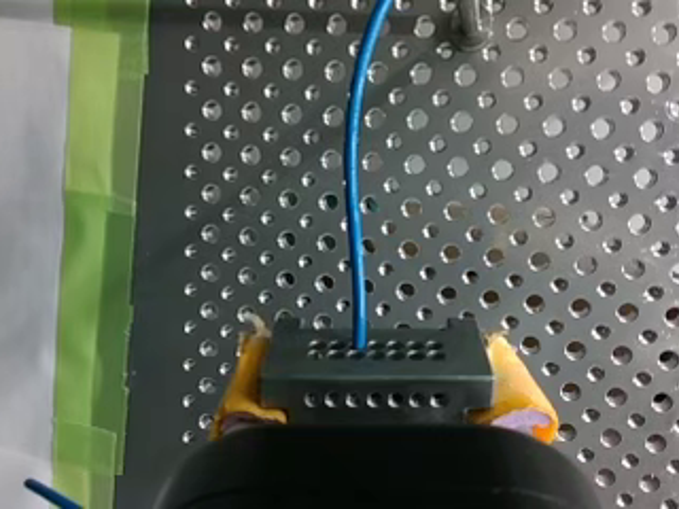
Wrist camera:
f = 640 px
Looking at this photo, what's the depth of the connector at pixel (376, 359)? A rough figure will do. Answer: around 11 cm
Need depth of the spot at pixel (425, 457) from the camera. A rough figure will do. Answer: around 8 cm
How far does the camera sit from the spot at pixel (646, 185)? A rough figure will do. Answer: around 28 cm
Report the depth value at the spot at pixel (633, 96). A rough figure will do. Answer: around 27 cm
